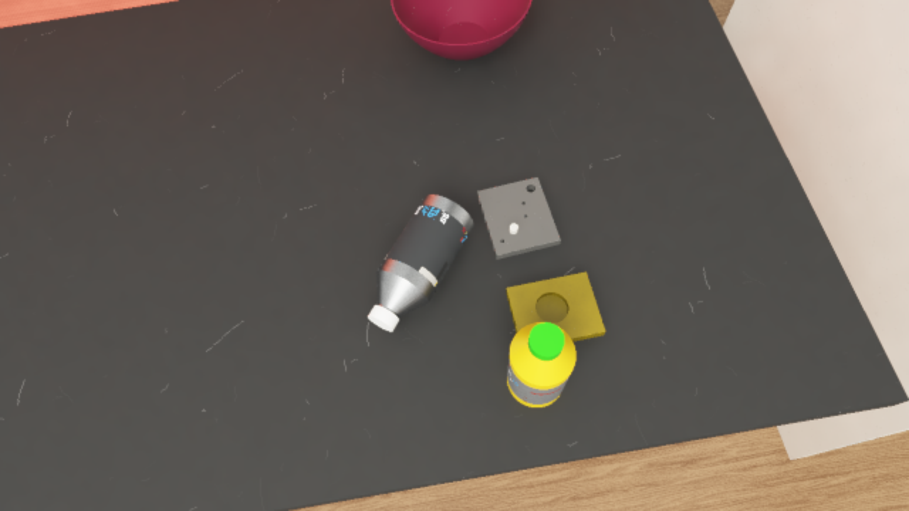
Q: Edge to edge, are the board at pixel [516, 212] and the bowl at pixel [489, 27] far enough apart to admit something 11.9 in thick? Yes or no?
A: No.
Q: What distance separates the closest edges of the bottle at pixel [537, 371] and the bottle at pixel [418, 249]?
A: 4.1 in.
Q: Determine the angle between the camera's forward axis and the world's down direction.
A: 26°.
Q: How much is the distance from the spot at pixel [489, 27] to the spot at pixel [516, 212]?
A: 11.9 in.
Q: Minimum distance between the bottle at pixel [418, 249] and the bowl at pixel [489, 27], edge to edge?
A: 7.8 in.
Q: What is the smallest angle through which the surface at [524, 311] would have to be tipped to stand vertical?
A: 90°.
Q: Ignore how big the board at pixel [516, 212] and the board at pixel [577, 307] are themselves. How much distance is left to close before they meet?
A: 1.6 in.
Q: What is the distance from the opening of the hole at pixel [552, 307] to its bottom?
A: 0.3 in.
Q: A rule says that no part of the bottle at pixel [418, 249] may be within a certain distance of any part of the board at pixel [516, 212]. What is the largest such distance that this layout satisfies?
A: 0.9 in.
